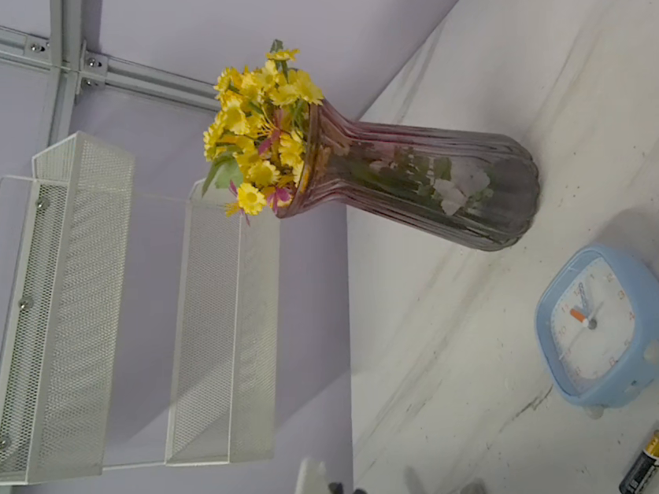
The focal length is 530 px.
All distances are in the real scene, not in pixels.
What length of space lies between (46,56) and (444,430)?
0.675m

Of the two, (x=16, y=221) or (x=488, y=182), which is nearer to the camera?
(x=488, y=182)

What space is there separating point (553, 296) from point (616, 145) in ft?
0.393

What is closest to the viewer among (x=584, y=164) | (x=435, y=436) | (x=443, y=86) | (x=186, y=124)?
(x=584, y=164)

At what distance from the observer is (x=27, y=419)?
66.9cm

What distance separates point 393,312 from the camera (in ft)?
2.236

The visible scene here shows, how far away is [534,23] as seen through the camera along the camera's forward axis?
0.476 meters

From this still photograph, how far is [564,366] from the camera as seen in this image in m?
0.354

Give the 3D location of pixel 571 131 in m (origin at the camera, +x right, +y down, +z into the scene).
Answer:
(0.206, -0.092, 0.418)

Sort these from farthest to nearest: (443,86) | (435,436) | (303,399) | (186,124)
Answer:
1. (186,124)
2. (303,399)
3. (443,86)
4. (435,436)

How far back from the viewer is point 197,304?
2.433 ft

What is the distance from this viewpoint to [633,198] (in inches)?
13.83

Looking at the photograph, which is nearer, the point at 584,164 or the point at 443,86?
the point at 584,164

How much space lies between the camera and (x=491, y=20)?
0.542 metres

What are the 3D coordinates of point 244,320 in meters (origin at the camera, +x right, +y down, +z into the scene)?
(-0.088, 0.077, 0.630)

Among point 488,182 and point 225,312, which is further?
point 225,312

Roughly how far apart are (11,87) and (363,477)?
0.652 metres

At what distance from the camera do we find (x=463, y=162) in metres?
0.426

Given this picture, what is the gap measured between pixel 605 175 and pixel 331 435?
552mm

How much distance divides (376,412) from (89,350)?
0.330 meters

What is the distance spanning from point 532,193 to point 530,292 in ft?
0.268

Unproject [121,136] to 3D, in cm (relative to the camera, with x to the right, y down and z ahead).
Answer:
(-27.5, -14.3, 81.5)

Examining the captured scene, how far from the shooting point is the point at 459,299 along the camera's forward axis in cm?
54.5
